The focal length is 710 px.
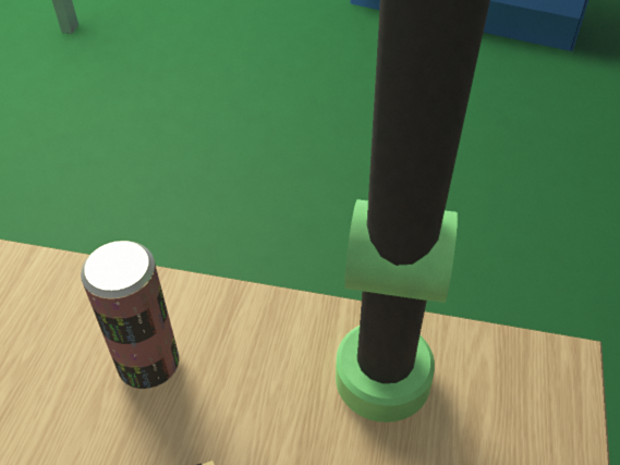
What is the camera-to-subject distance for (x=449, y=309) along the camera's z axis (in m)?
1.547

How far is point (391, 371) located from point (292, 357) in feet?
0.342

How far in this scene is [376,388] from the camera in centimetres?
55.4

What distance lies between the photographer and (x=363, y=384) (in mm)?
556

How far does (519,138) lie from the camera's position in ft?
6.318

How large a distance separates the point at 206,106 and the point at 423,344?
5.142 ft

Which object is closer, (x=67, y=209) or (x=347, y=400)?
(x=347, y=400)

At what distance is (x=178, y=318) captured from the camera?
2.106 ft

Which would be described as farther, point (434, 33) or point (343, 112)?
point (343, 112)

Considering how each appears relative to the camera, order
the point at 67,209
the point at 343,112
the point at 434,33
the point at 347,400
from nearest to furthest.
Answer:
1. the point at 434,33
2. the point at 347,400
3. the point at 67,209
4. the point at 343,112

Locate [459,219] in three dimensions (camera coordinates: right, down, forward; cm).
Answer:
(36.2, -3.2, 172.7)

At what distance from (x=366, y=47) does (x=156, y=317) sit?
1829 millimetres

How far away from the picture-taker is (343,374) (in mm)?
564

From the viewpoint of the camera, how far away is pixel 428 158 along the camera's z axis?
0.359 meters

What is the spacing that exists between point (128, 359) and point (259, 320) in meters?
0.130

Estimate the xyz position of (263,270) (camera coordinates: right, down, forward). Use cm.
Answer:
(-10.7, 8.7, 162.3)

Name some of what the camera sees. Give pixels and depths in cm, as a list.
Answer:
- can (131, 313): 51.2 cm

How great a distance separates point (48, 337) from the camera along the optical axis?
2.064 ft
